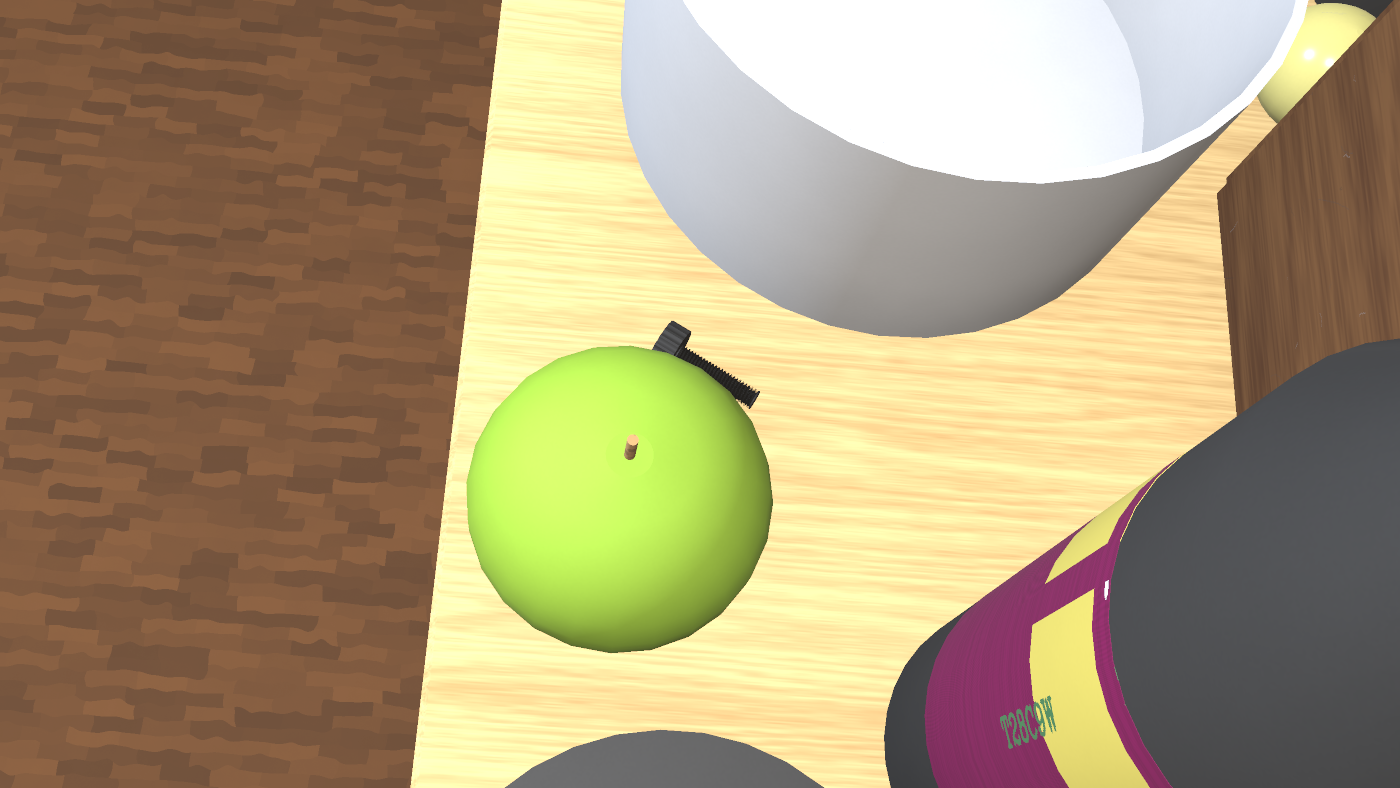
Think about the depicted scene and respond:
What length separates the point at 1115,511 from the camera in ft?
0.800

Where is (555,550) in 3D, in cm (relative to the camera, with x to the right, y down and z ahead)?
(-3.2, 3.4, 30.7)

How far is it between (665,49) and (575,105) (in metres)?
0.077

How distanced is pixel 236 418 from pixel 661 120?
768 millimetres

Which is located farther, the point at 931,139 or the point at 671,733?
the point at 931,139

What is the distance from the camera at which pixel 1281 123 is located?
402 mm

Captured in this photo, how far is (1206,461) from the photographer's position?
20.5cm

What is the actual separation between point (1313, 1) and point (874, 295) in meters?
0.205

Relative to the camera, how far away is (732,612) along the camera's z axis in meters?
0.368

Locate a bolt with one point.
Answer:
[677, 345]

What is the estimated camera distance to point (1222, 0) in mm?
388

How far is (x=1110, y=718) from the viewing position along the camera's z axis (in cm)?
22.3

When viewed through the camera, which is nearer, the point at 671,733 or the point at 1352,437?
the point at 1352,437

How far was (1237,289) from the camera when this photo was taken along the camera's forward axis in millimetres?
412

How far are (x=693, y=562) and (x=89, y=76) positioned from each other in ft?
3.320

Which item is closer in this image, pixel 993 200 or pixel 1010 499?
pixel 993 200

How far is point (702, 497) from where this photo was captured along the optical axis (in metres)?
0.311

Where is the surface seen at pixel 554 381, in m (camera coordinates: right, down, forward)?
(-0.033, -0.003, 0.322)
